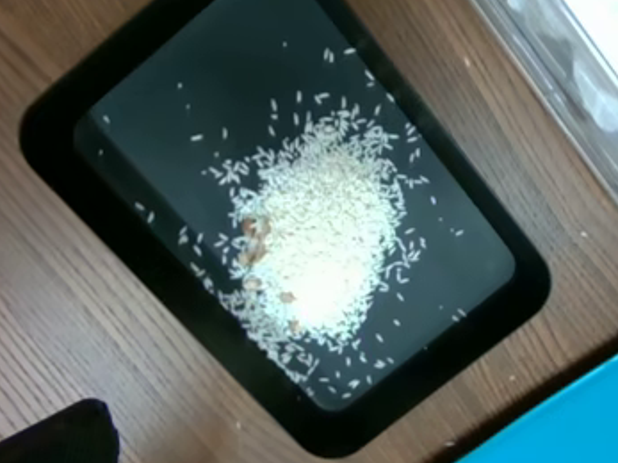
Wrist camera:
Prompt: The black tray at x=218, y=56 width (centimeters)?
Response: 20.5 cm

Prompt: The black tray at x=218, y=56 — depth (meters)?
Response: 0.342 m

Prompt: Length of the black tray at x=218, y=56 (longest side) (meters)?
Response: 0.295 m

